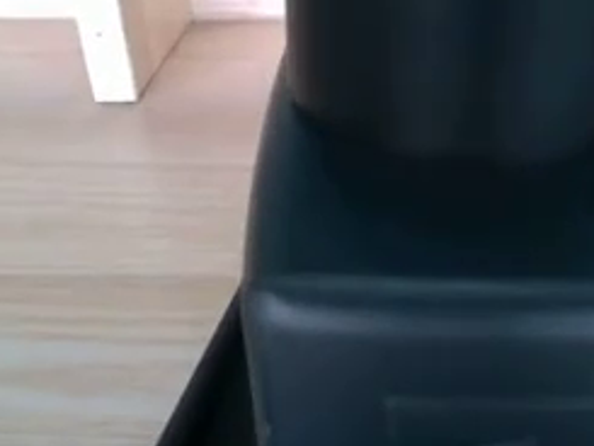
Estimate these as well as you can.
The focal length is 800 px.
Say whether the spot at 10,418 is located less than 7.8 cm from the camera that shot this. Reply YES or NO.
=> NO.
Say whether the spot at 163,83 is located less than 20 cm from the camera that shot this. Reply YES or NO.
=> NO.
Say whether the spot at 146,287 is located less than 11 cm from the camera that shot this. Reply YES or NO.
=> NO.
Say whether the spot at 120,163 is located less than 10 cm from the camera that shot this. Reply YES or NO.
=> NO.
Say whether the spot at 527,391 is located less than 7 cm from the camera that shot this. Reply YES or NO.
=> YES.
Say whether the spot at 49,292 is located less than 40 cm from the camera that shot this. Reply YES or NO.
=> YES.
